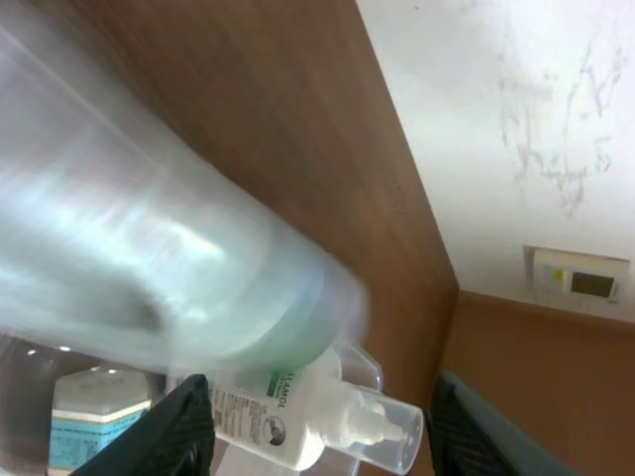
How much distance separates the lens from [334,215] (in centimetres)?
41.6

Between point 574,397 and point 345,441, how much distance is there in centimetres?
70.9

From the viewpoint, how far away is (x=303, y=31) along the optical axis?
0.340 meters

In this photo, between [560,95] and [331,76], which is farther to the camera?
[560,95]

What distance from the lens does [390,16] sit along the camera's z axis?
39.8 centimetres

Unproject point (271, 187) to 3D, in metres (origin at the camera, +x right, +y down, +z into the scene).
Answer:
(-0.033, -0.036, 0.330)

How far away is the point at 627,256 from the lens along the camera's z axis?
59.7 cm

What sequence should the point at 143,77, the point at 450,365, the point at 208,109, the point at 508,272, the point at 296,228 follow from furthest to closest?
the point at 450,365 → the point at 508,272 → the point at 296,228 → the point at 208,109 → the point at 143,77

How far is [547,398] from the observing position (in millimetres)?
768

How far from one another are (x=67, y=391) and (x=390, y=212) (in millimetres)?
397

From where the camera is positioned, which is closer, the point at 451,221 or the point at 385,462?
the point at 385,462

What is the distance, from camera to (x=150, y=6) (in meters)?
0.228

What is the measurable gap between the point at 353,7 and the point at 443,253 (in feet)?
1.491

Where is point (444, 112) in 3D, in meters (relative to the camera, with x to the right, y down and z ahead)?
(0.136, -0.134, 0.482)

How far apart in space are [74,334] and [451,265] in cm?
70.1

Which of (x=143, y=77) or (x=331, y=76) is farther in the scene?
(x=331, y=76)

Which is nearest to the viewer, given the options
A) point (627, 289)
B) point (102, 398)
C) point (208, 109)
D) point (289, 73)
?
point (102, 398)

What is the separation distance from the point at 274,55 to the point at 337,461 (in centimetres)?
27.2

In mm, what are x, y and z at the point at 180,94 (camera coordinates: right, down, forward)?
(-76, -80, 252)

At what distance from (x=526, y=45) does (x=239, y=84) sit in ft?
0.825

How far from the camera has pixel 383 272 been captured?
0.534 m

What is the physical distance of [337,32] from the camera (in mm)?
380

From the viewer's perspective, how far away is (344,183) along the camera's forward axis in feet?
1.393
